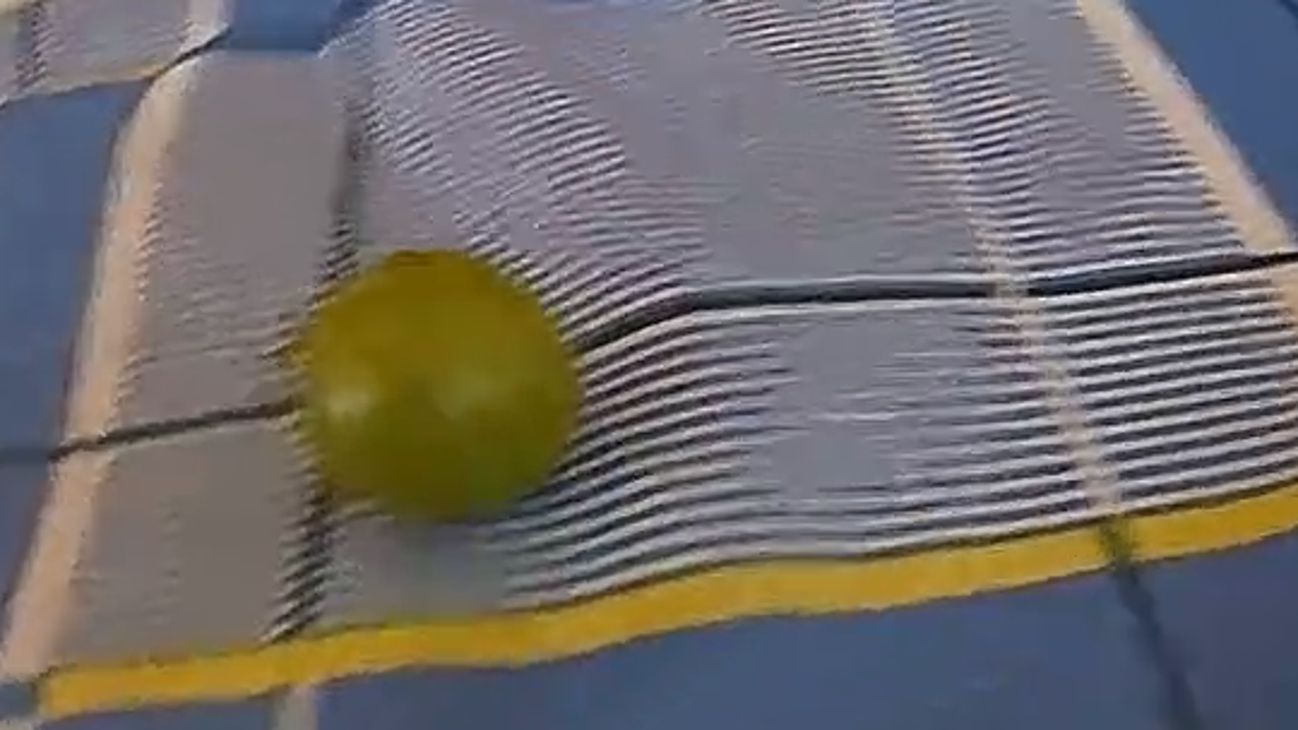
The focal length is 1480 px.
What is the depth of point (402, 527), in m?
0.177
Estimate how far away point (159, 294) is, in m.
0.218
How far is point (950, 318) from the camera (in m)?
0.187
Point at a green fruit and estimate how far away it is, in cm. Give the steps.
Position in the image: (441, 414)
Edge pixels: (292, 392), (583, 381)
Apparent size = sqrt((583 - 292)**2 + (392 - 381)**2) = 291 px
Physical size ~ 3.3 cm
Distance from the camera = focal length * physical size / apparent size = 1480 * 3.3 / 291 = 16.8 cm
